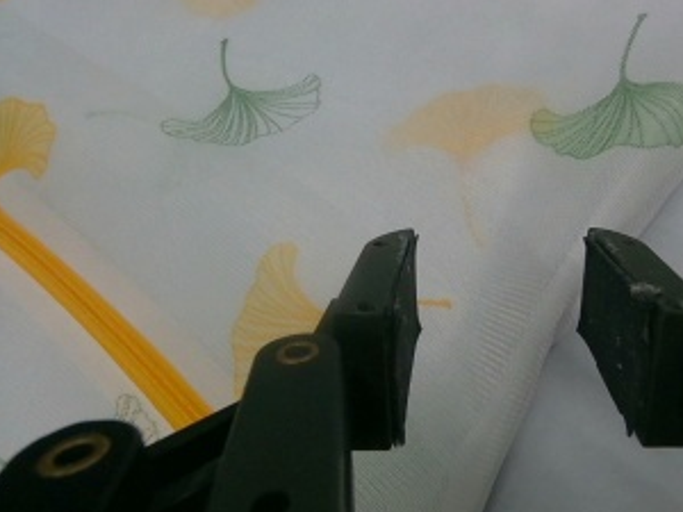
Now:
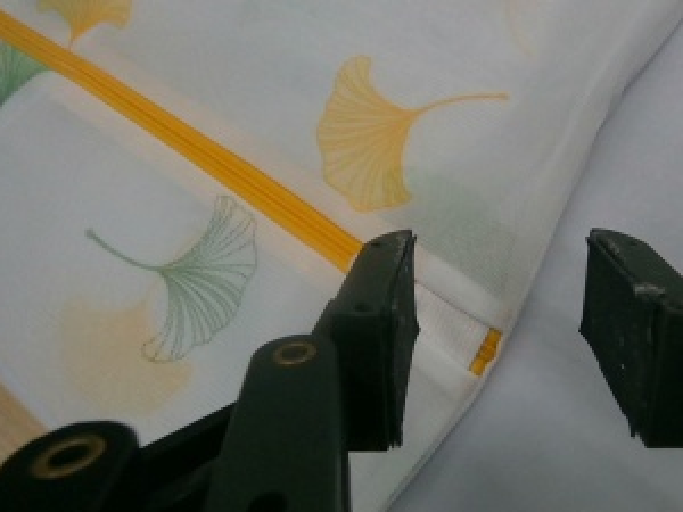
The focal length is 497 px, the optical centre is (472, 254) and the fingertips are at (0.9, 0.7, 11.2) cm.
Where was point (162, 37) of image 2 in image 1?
[80, 193]
